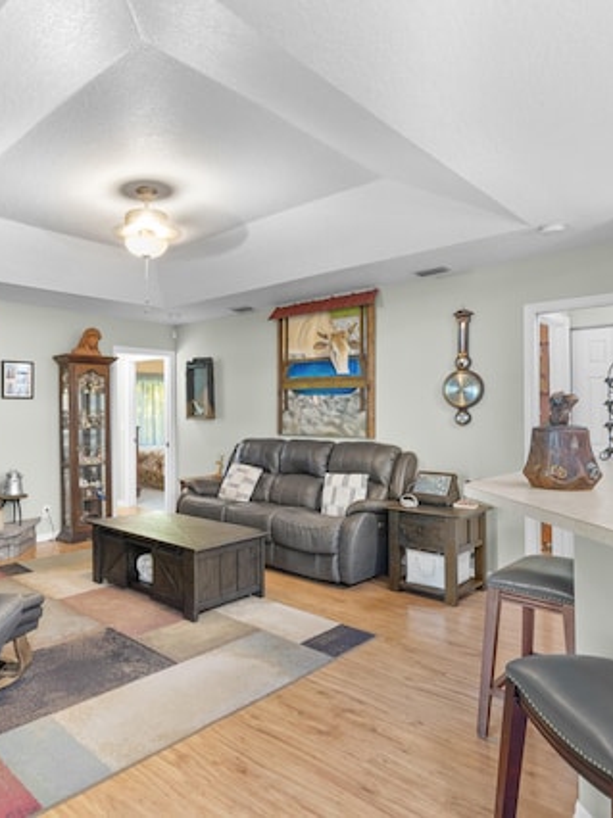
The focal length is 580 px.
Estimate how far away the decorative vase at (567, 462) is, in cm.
171.6
